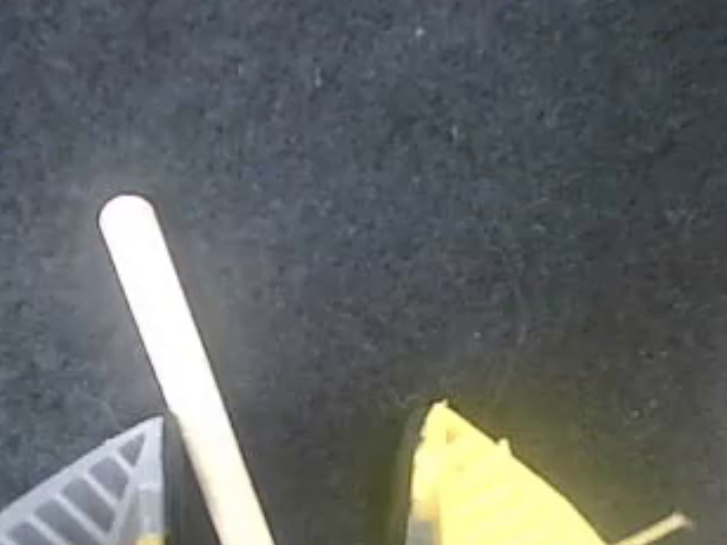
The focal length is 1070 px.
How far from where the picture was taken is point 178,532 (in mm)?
122

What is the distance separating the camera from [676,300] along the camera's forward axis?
0.415 feet

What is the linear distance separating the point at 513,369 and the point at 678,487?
0.087ft

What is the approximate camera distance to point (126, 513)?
104mm

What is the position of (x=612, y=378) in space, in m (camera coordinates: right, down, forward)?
(0.029, 0.012, 0.128)

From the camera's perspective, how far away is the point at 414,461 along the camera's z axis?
0.124m

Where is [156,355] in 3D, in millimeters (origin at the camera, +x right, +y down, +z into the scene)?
(-23, 9, 117)

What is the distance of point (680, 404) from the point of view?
13.0 centimetres

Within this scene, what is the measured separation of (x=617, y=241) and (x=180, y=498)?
5.7 cm

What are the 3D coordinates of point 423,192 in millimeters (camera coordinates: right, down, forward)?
(7, -9, 118)

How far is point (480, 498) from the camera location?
11.0 cm

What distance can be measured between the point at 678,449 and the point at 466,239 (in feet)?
0.124

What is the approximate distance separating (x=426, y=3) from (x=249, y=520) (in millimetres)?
61

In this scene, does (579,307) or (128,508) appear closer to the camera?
(128,508)

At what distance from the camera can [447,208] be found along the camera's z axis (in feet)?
0.391

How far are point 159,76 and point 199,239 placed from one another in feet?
0.058

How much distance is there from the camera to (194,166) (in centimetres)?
11.3

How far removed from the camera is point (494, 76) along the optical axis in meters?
0.116
